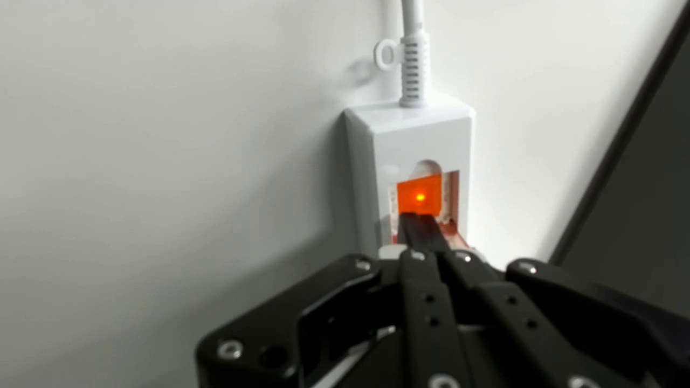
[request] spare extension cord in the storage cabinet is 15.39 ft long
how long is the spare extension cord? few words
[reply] 15.39 ft
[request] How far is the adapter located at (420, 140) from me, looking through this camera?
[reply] 17.7 centimeters
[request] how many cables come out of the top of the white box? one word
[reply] One
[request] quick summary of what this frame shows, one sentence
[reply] A black gripper reaches toward a white box with a cable out of its top and a glowing orange part on its front, against a pale surface.
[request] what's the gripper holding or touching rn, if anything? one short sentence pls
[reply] The gripper's tips are at the orange part on the front of a white box with a cable, and look to be touching it.
